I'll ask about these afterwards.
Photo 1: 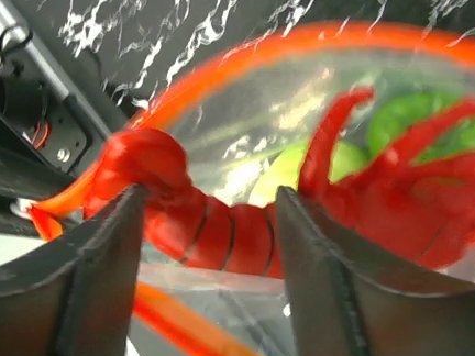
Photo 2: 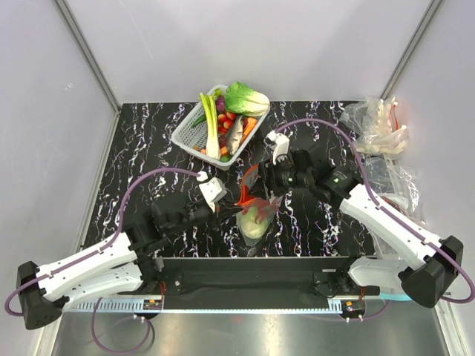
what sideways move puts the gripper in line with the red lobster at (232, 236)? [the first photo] 0.009 m right
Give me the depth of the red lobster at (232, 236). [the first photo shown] 0.169 m
